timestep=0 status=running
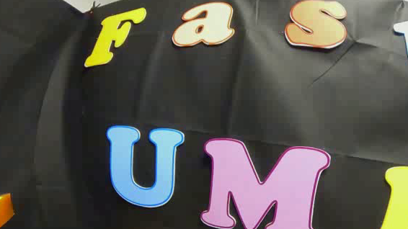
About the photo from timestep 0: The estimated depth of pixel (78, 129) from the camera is 102.1 centimetres.
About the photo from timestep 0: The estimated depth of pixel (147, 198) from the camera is 78.6 centimetres.
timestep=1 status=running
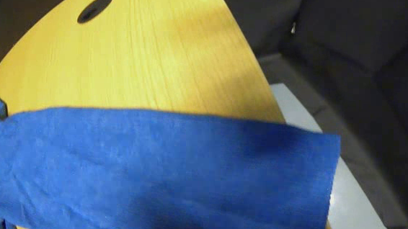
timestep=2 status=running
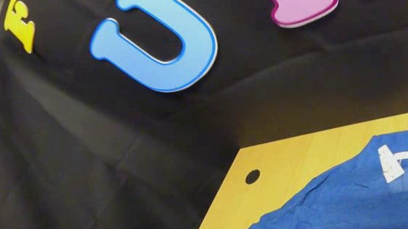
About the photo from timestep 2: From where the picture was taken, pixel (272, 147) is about 69.0 centimetres away.
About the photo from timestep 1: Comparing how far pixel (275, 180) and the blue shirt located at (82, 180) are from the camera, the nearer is pixel (275, 180).
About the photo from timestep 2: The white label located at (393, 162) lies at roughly 32.1 centimetres from the camera.
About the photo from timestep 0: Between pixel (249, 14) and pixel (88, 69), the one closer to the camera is pixel (249, 14).
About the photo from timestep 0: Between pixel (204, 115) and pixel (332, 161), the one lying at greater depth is pixel (204, 115).
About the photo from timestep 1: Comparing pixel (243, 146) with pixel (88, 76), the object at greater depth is pixel (88, 76).
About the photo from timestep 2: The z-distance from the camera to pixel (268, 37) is 40.1 centimetres.
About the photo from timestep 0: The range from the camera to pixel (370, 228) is 45.0 centimetres.
